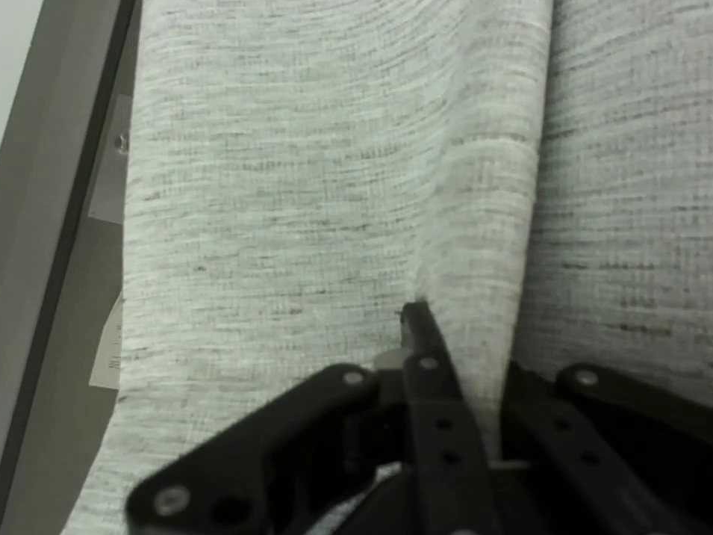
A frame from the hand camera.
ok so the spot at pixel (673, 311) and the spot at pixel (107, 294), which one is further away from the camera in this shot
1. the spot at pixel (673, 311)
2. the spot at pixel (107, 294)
2. the spot at pixel (107, 294)
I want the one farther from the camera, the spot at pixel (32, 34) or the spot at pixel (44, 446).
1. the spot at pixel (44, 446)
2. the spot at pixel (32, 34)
1. the spot at pixel (44, 446)
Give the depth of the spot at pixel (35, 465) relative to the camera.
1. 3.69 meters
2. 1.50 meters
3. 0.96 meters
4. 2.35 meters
2. 1.50 meters
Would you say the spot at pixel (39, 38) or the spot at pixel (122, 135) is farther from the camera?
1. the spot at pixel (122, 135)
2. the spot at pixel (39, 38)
1. the spot at pixel (122, 135)
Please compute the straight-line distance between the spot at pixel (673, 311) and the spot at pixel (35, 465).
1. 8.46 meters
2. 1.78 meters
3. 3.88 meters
2. 1.78 meters
